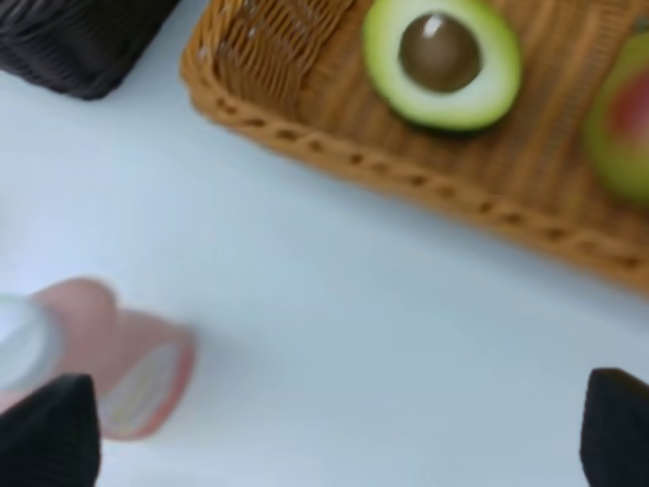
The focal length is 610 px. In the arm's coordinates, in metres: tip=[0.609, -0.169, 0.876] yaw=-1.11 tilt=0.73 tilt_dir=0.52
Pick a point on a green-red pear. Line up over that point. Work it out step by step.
Green-red pear: at (621, 122)
Going straight down, the gripper lands at: (352, 437)
Gap right in the image ≈ 0.105 m
Gap up in the image ≈ 0.113 m
Image right, in the arm's axes = (cos(yaw), sin(yaw)) = (cos(-1.11), sin(-1.11)) = (0.445, -0.896)
Image up, in the arm's axes = (-sin(yaw), cos(yaw)) = (0.896, 0.445)
Move = gap right × image right + gap up × image up = 0.105 × (0.445, -0.896) + 0.113 × (0.896, 0.445) = (0.148, -0.044) m
Target = tip + move = (0.609, -0.169) + (0.148, -0.044) = (0.757, -0.213) m
Length of the move = √(0.148² + (-0.044)²) = 0.154 m
Lined up to begin with (within 0.02 m)? 0.154 ≥ 0.02, so no
